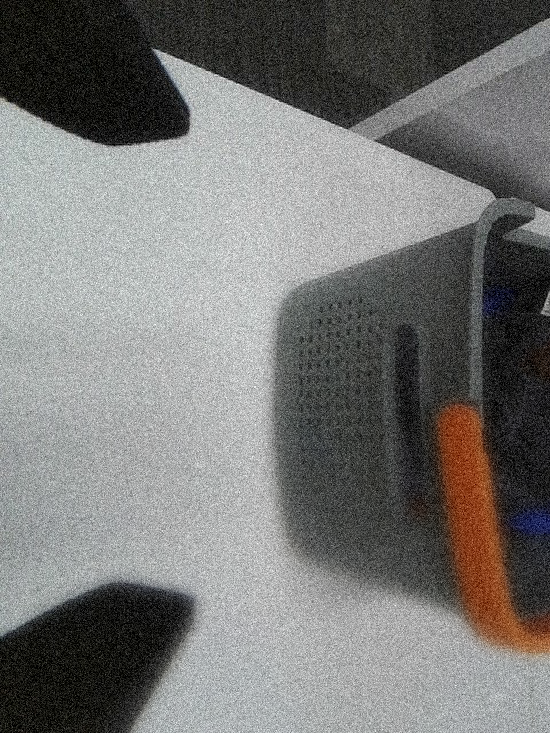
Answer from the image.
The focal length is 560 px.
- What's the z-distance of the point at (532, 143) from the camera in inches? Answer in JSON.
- {"result_in": 24.8}
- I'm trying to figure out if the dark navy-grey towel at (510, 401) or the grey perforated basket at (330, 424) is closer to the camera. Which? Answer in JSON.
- {"result": "grey perforated basket"}
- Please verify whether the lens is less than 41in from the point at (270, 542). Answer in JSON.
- {"result": true}
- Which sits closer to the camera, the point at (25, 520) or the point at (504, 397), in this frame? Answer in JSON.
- {"result": "point at (25, 520)"}
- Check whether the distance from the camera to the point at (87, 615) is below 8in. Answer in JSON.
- {"result": true}
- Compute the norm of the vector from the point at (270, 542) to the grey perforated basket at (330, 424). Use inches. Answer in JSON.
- {"result_in": 4.5}
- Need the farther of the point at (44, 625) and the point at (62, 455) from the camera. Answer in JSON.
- {"result": "point at (62, 455)"}
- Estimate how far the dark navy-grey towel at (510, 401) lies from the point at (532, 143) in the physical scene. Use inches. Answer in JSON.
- {"result_in": 12.9}
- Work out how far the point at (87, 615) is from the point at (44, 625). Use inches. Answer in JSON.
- {"result_in": 0.3}
